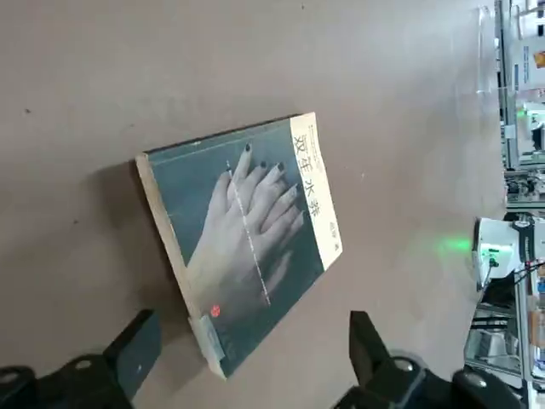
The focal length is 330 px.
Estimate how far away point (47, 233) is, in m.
0.18
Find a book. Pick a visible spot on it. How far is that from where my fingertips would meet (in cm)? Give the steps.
Where the fingertips would meet: pixel (256, 316), depth: about 15.6 cm
Book: pixel (241, 204), depth: about 25.7 cm
Forward = object depth - fingertip depth = 25.7 - 15.6 = 10.1 cm
Right of the fingertips: about -1.7 cm
Down from the fingertips: about -5.5 cm
Straight-line distance = sqrt(forward^2 + right^2 + down^2) = sqrt(10.1^2 + (-1.7)^2 + (-5.5)^2) = 11.6 cm
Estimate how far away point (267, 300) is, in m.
0.27
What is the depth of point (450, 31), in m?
0.84
